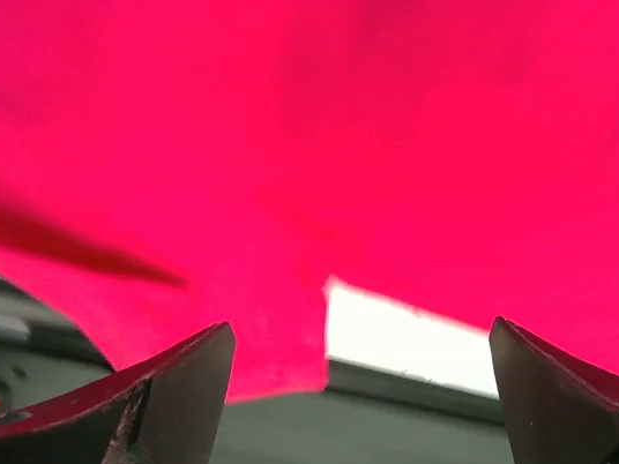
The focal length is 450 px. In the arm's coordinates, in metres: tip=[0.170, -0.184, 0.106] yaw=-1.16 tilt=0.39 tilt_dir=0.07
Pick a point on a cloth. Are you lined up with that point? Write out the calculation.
Cloth: at (476, 161)
Going straight down, the gripper lands at: (332, 214)
Error right in the picture ≈ 0.076 m
Error up in the picture ≈ 0.027 m
Picture right, in the arm's axes = (cos(yaw), sin(yaw)) = (cos(-1.16), sin(-1.16)) = (0.399, -0.917)
Picture up, in the arm's axes = (-sin(yaw), cos(yaw)) = (0.917, 0.399)
Move = error right × picture right + error up × picture up = 0.076 × (0.399, -0.917) + 0.027 × (0.917, 0.399) = (0.055, -0.059) m
New position = tip + move = (0.170, -0.184) + (0.055, -0.059) = (0.225, -0.243) m
Length of the move = √(0.055² + (-0.059)²) = 0.081 m
Lined up (within 0.02 m)? 0.081 ≥ 0.02, so no
